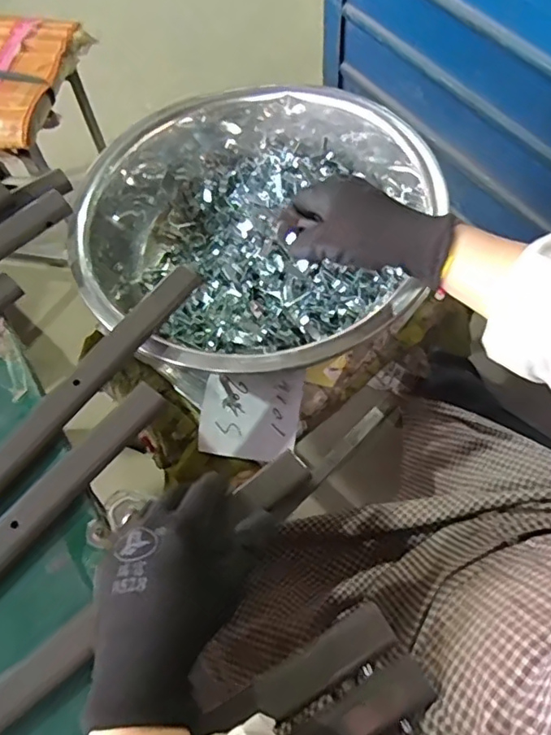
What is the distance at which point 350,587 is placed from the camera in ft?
1.873

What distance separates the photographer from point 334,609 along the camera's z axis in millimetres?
552

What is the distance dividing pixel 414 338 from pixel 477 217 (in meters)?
0.664

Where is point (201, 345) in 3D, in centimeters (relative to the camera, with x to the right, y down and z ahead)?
(-7.7, -2.2, 58.2)

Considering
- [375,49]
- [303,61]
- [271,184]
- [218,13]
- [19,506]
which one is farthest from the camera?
[218,13]

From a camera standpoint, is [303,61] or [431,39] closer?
[431,39]

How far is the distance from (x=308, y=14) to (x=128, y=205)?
44.65 inches

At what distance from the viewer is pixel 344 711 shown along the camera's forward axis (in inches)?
13.37

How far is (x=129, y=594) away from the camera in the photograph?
1.111ft

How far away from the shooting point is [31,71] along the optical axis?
1.026 meters

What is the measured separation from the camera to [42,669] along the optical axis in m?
0.358

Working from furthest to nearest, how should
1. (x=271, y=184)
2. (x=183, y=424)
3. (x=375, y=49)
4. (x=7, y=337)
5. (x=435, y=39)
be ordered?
(x=375, y=49) > (x=435, y=39) > (x=271, y=184) > (x=183, y=424) > (x=7, y=337)

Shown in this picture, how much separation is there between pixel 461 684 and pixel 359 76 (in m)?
1.227

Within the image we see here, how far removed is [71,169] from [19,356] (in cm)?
130.2

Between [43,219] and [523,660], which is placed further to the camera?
[43,219]

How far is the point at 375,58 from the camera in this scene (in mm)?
1155

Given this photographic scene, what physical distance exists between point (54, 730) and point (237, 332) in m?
0.357

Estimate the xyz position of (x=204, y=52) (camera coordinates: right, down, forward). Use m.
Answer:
(-0.247, -1.092, 1.936)

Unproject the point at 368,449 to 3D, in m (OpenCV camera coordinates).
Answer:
(0.172, 0.151, 1.030)

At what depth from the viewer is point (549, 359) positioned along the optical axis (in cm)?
38.1

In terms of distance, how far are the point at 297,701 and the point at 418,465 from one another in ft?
1.472

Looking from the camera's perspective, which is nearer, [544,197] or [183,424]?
[183,424]

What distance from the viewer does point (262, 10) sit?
1.743m
